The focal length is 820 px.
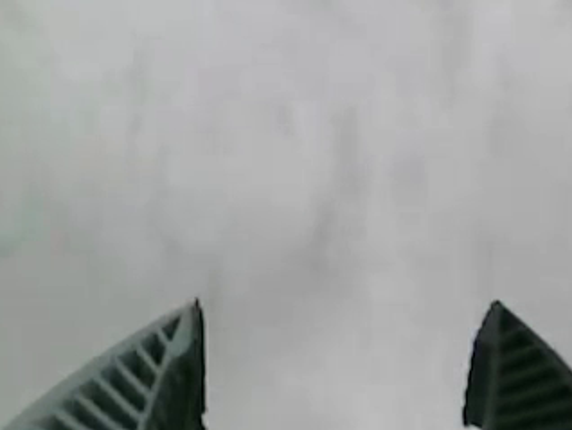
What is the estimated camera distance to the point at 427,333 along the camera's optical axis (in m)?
0.151

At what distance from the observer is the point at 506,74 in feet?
0.500

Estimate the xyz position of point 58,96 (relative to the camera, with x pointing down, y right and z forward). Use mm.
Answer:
(-24, -45, 160)

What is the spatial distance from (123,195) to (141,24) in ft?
0.112

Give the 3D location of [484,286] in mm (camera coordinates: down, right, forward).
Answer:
(13, 36, 151)

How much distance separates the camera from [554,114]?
151 millimetres

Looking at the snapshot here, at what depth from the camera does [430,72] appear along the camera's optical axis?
15.4cm

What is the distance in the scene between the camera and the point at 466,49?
153 millimetres

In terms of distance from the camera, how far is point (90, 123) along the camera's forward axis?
159 millimetres

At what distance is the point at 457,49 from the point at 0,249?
9.6 cm

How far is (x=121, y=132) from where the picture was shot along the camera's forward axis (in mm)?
158

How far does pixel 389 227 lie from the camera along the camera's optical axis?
0.153 m

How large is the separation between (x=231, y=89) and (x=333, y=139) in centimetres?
2.2

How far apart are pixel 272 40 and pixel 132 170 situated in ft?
0.122

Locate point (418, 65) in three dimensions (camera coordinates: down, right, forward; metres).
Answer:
(-0.028, 0.025, 0.154)

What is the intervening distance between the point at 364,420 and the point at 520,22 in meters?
0.078

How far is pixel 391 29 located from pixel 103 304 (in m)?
0.076

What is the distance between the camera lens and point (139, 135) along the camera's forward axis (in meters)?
0.158
